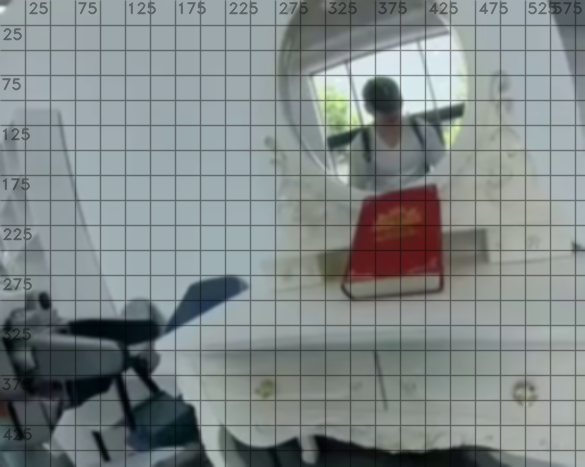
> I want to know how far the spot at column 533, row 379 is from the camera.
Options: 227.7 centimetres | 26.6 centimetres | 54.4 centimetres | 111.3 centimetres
26.6 centimetres
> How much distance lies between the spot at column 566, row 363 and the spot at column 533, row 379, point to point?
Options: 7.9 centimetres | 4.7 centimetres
4.7 centimetres
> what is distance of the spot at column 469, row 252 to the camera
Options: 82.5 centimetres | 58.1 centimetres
58.1 centimetres
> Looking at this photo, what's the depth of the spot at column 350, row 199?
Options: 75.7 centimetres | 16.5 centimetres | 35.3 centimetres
75.7 centimetres
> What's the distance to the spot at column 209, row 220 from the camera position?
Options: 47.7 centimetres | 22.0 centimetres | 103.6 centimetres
103.6 centimetres
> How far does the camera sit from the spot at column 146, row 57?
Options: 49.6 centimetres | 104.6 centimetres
104.6 centimetres
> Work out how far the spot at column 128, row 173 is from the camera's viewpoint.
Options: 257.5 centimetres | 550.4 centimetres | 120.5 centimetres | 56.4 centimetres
120.5 centimetres
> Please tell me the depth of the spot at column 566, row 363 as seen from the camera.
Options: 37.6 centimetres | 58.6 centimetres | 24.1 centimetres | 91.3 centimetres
24.1 centimetres
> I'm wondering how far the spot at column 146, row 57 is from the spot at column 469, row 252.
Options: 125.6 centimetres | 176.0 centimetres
125.6 centimetres
